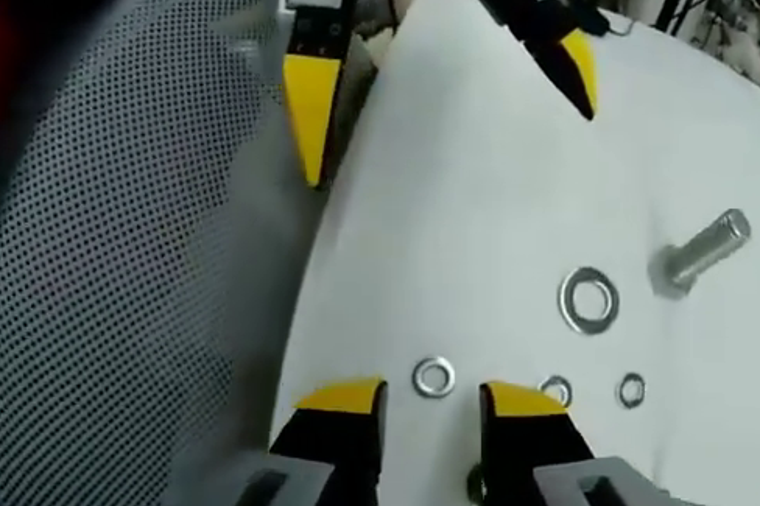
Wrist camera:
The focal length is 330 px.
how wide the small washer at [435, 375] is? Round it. 2 cm
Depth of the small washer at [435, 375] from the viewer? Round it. 14 cm
